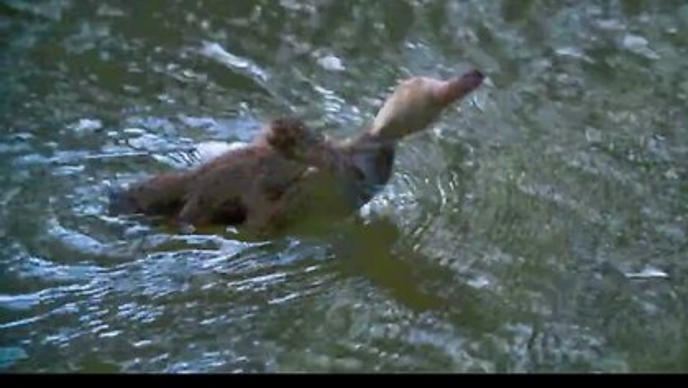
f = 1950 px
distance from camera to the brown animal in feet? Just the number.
7.8
